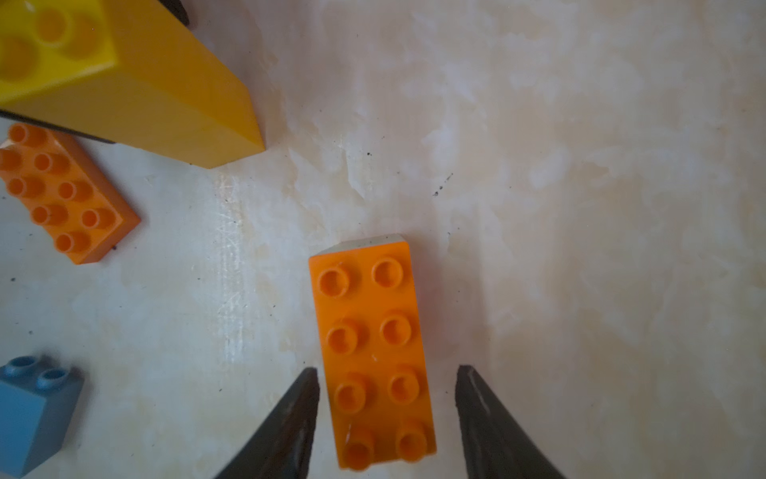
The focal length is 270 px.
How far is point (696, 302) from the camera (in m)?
0.149
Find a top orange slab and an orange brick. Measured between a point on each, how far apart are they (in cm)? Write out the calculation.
Top orange slab: pixel (73, 202), depth ≈ 12.8 cm
Orange brick: pixel (363, 285), depth ≈ 8.5 cm
Offset in the image plane ≈ 14.5 cm
Depth offset = 12.8 − 8.5 = 4.3 cm
Distance = √(offset in the image plane² + depth offset²) = √(14.5² + 4.3²) = 15.1 cm
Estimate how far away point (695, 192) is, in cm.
14.7
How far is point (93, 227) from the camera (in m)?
0.125
